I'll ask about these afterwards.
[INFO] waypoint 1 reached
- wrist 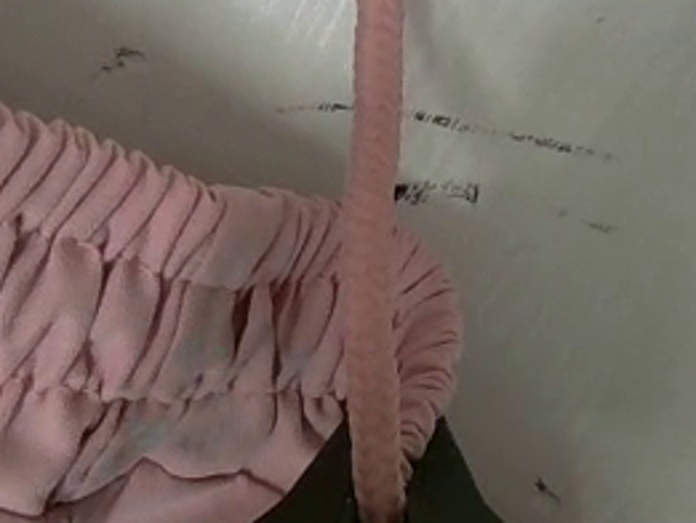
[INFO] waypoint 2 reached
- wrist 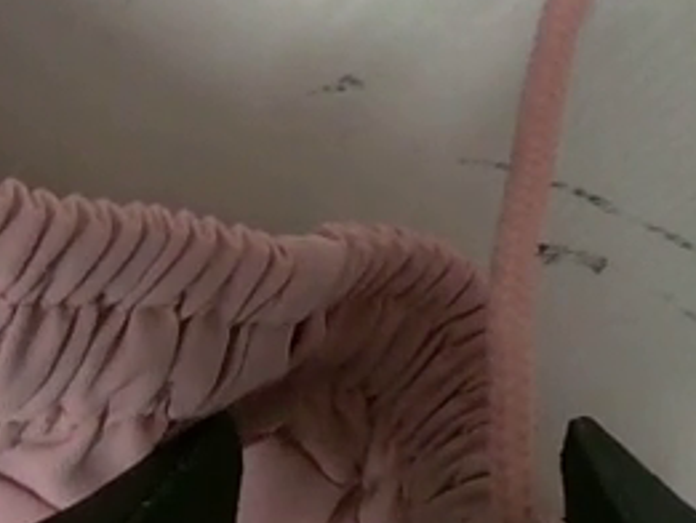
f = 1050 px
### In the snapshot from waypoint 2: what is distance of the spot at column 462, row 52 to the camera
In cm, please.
around 13.6 centimetres

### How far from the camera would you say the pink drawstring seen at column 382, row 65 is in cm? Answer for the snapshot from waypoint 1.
around 12.9 centimetres

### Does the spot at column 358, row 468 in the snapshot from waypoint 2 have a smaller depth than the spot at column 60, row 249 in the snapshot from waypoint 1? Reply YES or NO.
NO

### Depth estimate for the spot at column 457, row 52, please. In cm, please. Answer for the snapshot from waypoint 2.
around 13.7 centimetres

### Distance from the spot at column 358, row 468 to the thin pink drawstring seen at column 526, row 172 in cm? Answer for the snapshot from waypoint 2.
around 5.0 centimetres

